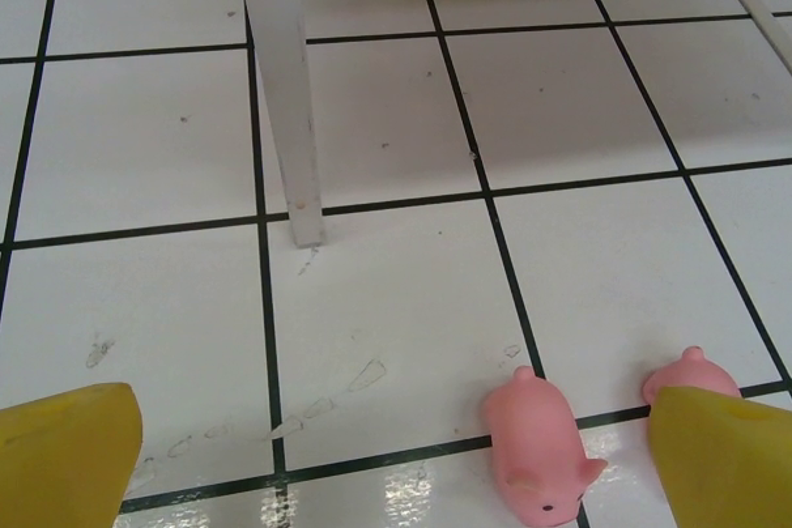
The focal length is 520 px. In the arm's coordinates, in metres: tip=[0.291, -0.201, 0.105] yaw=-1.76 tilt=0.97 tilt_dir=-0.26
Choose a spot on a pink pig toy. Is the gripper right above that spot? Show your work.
Pink pig toy: at (544, 471)
Where the gripper would land: (361, 455)
Error right in the image: about 0.055 m
Error up in the image: about -0.006 m
Image right, in the arm's axes = (cos(yaw), sin(yaw)) = (cos(-1.76), sin(-1.76)) = (-0.188, -0.982)
Image up, in the arm's axes = (-sin(yaw), cos(yaw)) = (0.982, -0.188)
Move = error right * image right + error up * image up = 0.055 * (-0.188, -0.982) + (-0.006) * (0.982, -0.188) = (-0.016, -0.053) m
Target = tip + move = (0.291, -0.201) + (-0.016, -0.053) = (0.275, -0.254) m
Length of the move = sqrt((-0.016)^2 + (-0.053)^2) = 0.055 m
Lined up (within 0.02 m)? 0.055 >= 0.02, so no
